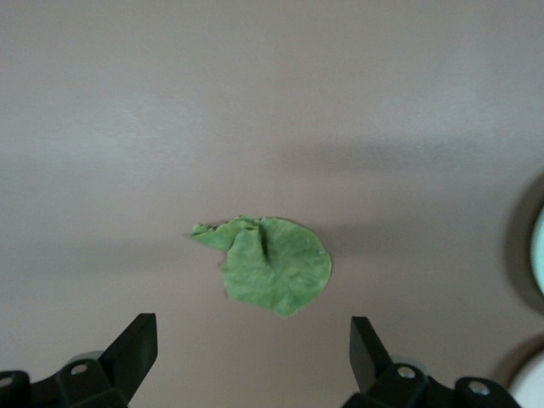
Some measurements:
Question: Estimate how far the wrinkly green lettuce sits to the left or right of the gripper tips. Answer in millimeters. Digits only. Positive means left.
Answer: -12

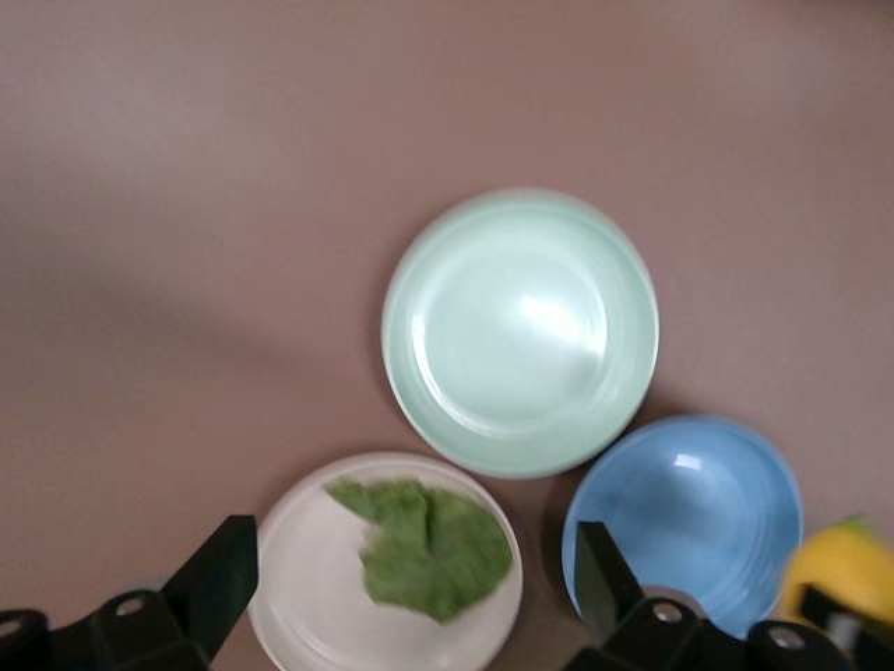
Question: Estimate how far the wrinkly green lettuce sits to the left or right of the gripper tips. Answer in millimeters. Digits only. Count left as positive.
Answer: -1

